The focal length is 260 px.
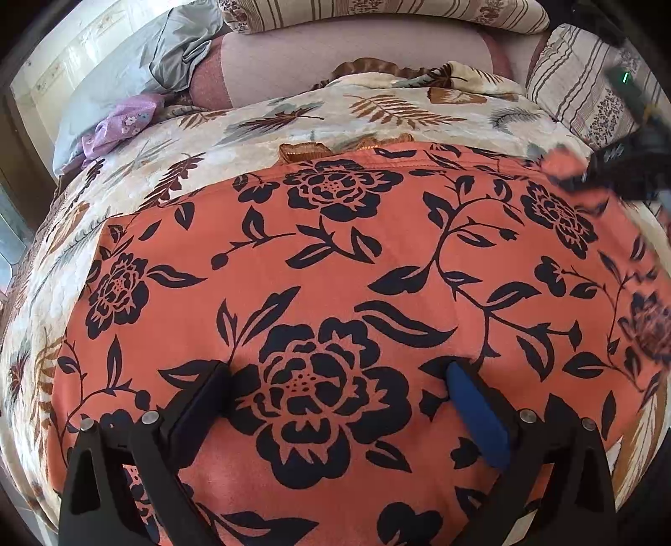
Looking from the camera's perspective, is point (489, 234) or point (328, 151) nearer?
point (489, 234)

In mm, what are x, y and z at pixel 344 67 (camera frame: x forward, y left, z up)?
(366, -22, 431)

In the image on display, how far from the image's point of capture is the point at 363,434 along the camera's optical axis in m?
0.082

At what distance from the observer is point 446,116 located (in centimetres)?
27.8

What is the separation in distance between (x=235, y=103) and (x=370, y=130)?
0.360 meters

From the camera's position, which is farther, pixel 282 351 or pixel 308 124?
pixel 308 124

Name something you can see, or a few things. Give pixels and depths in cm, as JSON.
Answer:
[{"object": "orange floral cloth", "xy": [335, 261], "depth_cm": 12.7}]

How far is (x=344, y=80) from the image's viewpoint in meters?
0.379

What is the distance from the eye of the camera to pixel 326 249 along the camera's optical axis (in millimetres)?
132

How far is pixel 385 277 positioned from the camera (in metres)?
0.118

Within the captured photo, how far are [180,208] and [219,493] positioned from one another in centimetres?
18.8

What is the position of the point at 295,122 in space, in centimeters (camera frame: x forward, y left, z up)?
(28.7, 5.1, 21.9)

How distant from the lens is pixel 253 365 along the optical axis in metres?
0.103

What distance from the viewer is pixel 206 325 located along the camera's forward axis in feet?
0.381

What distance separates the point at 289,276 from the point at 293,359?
42 millimetres

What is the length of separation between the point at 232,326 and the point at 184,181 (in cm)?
22.2

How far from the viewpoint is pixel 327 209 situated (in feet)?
0.489

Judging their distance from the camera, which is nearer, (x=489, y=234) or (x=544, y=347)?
(x=544, y=347)
